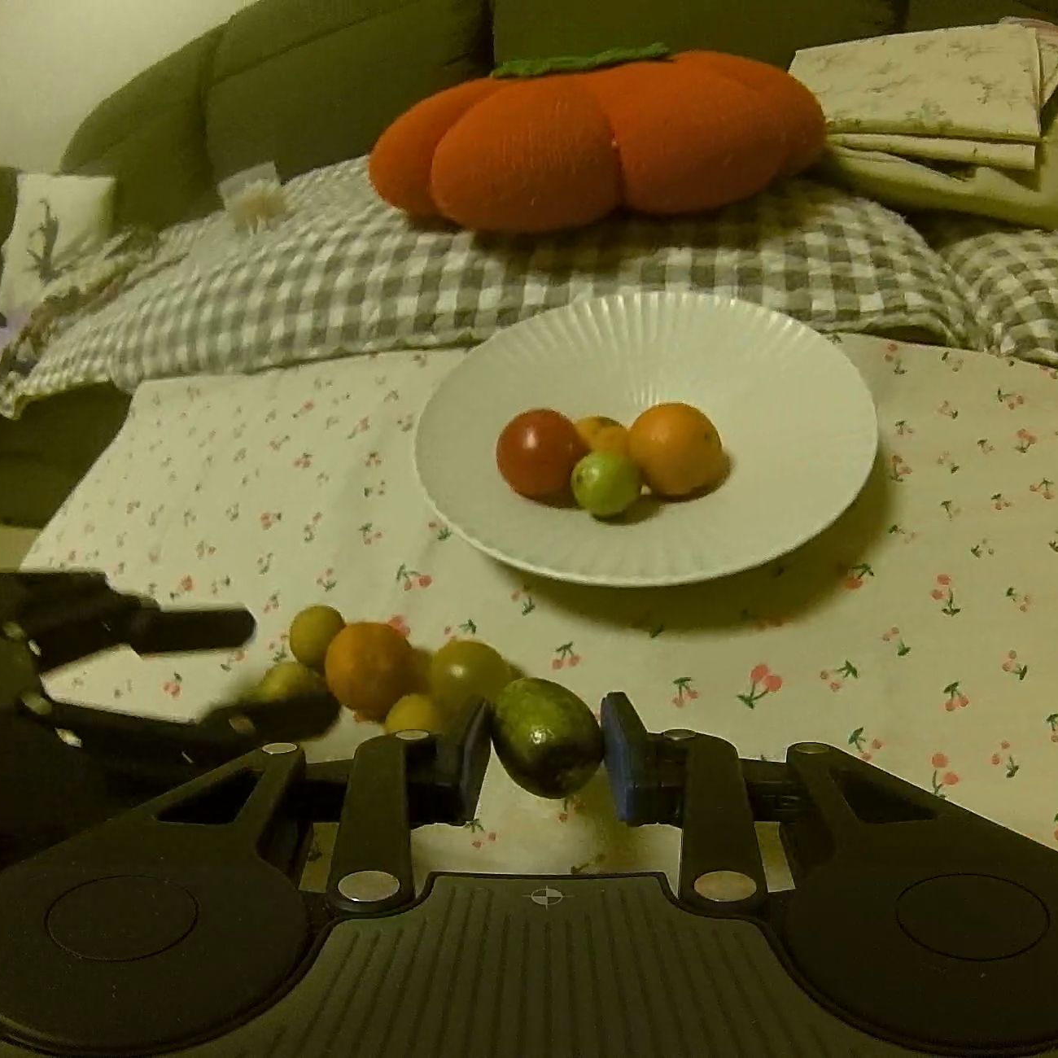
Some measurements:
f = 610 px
Benchmarked against the dark green fruit at (545, 736), is the big orange fruit at (673, 448) farther or closer from the viewer's standpoint?
Farther.

The cherry-print cloth at (994, 692) needs to end up where the big orange fruit at (673, 448) is; how far left/right, up/down and forward/back should it go by the camera's axes? Give it in m.
Left: 0.12m, up: 0.10m, forward: 0.06m.

In the image, to move the dark green fruit at (545, 736) to the red fruit at (539, 452), is the direction down or up?
Up.

Can you tell me if the red fruit at (539, 452) is right or left of the cherry-print cloth at (994, 692) in this shot?
Left.

With respect to the dark green fruit at (545, 736), is the cherry-print cloth at (994, 692) on the right or the left as seen in the photo?
Right.

To reach the white plate at (832, 382), which vertical direction in the picture must the cherry-print cloth at (994, 692) travel?
Up.

If the dark green fruit at (545, 736) stays put, which way does the white plate at (832, 382) go to reach it, right or left?
Left.

Moving the red fruit at (539, 452) so it sits at the dark green fruit at (545, 736): farther from the camera, or closer to the camera?
Closer.

